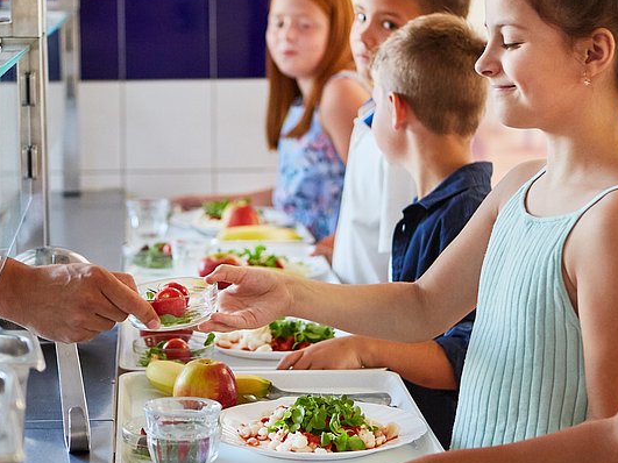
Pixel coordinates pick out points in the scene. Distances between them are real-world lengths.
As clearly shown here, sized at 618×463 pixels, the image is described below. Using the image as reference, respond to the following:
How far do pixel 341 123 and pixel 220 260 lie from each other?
75cm

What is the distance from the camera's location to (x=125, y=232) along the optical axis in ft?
11.1

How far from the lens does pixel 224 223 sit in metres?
3.48

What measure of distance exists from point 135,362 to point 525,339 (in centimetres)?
67

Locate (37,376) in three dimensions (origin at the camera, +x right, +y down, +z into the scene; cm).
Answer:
(-43, 23, 192)

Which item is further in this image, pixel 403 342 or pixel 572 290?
pixel 403 342

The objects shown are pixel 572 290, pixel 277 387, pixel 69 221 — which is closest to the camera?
pixel 572 290

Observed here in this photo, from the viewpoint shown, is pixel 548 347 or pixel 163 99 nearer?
pixel 548 347

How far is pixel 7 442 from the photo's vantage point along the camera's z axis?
2.65 feet

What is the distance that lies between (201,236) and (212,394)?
1661 millimetres

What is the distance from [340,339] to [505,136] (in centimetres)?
690

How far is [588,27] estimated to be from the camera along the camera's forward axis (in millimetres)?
1640

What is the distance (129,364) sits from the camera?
1.99 metres

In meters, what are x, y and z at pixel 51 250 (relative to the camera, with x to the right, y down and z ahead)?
(-0.35, 0.03, 1.68)

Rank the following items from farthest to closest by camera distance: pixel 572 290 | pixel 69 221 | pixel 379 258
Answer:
pixel 69 221, pixel 379 258, pixel 572 290

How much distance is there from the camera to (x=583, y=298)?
5.01ft

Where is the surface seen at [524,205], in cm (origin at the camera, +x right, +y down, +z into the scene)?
(31, -4, 177)

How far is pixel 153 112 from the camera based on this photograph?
416 centimetres

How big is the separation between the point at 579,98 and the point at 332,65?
1948mm

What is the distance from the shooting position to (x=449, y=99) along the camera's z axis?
238cm

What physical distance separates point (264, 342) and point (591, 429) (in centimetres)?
89

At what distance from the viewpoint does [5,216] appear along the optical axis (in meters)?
1.30
